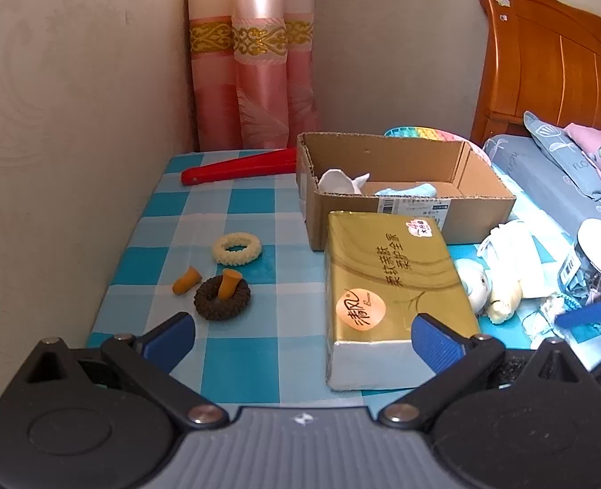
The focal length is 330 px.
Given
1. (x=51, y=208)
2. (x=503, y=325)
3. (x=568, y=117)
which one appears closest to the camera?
(x=51, y=208)

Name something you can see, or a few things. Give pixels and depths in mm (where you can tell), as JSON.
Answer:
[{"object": "checked tablecloth", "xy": [240, 213], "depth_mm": 380}, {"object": "brown hair ring", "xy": [222, 297]}, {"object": "cream hair ring", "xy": [236, 248]}, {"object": "gold tissue pack", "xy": [391, 289], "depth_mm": 206}, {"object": "open cardboard box", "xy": [400, 186]}]

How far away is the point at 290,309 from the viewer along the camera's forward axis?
0.273m

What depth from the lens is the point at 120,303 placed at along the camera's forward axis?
268 millimetres

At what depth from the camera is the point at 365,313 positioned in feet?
0.633

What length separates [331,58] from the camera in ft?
3.328

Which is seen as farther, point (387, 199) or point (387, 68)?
point (387, 68)

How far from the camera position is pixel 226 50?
528 millimetres

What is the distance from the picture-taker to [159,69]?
1.334 ft

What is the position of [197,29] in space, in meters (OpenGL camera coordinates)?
(-0.187, 0.387, -0.491)

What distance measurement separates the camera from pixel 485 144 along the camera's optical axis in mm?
1025

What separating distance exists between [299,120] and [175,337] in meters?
0.615

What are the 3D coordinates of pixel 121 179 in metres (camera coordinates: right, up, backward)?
(-0.194, 0.069, -0.318)

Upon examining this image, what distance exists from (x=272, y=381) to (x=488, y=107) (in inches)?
45.88

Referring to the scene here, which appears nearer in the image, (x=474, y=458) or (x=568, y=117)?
(x=474, y=458)

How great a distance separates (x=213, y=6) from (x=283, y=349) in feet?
1.872

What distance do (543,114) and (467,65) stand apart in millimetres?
356

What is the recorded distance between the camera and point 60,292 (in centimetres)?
20.4
